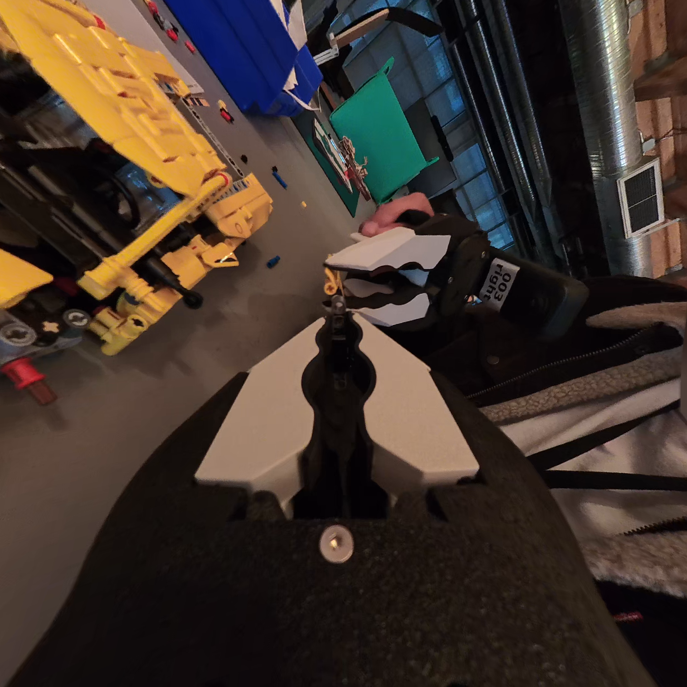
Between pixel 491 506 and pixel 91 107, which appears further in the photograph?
pixel 91 107

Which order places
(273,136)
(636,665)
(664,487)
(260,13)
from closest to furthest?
1. (636,665)
2. (664,487)
3. (260,13)
4. (273,136)

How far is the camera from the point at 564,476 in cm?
25.6

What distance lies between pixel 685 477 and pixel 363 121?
1.379 m

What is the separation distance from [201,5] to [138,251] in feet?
1.421

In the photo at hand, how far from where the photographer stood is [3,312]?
0.083m

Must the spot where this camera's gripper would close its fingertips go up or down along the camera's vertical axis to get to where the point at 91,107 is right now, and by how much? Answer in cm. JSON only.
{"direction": "up", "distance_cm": 6.0}

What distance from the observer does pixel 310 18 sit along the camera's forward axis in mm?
4969

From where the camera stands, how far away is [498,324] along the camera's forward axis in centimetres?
37.4

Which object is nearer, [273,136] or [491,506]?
[491,506]

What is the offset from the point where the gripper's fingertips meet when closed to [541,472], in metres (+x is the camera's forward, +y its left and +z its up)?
(0.116, -0.184, -0.134)

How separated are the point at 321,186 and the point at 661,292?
0.554 m

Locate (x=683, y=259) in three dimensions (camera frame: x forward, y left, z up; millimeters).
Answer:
(3470, -4090, 1014)

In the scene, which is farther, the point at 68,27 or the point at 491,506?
the point at 68,27

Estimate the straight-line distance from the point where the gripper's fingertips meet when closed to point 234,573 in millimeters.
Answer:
119

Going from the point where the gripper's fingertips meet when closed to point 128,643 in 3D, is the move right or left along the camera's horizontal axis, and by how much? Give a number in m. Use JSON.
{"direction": "left", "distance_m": 0.030}

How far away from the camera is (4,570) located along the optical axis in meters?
0.081

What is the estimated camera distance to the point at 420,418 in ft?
0.258

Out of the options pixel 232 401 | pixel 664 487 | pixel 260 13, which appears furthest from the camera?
pixel 260 13

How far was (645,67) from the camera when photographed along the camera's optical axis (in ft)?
9.210

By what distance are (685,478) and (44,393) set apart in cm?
39.1

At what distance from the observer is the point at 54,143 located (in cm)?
12.1

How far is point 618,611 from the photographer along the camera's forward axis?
0.598ft

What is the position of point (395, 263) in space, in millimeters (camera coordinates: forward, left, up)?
(194, -35, 54)

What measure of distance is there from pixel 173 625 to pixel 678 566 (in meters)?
0.283

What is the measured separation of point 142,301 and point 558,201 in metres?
5.905

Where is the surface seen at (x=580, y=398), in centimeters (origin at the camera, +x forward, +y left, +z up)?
(28.8, -23.7, -5.5)
